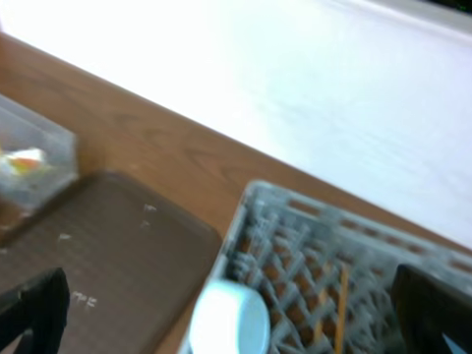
sensor-to-white bowl at column 229, row 325 distance (cm)	36
